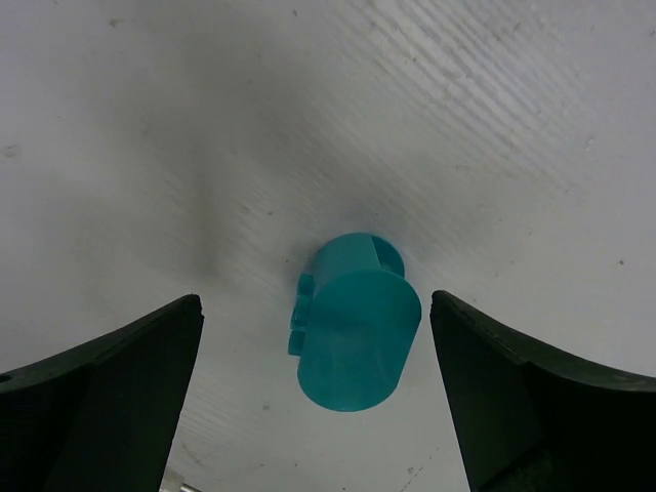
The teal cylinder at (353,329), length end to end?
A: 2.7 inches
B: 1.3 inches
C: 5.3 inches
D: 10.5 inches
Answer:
A
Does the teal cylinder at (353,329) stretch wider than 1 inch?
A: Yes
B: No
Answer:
A
